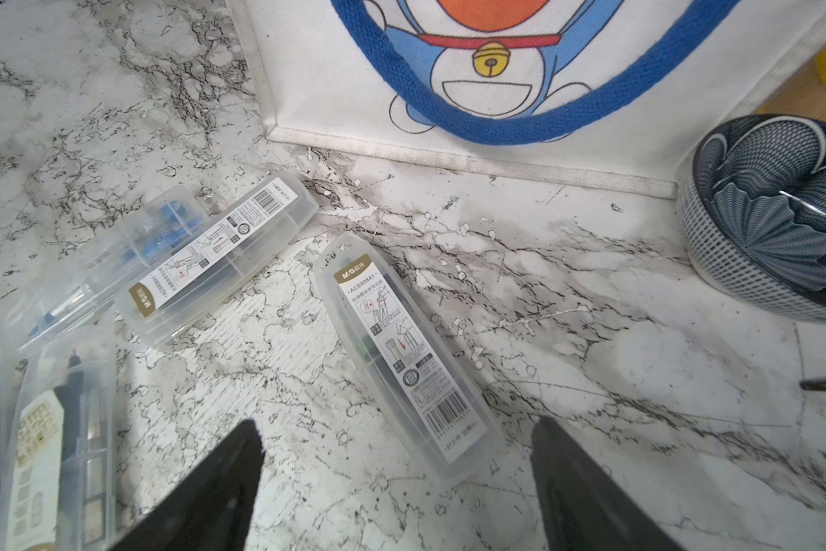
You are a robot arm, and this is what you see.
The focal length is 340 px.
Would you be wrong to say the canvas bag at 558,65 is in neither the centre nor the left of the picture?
no
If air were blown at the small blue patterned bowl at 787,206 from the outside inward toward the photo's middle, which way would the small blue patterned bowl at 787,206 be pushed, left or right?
left
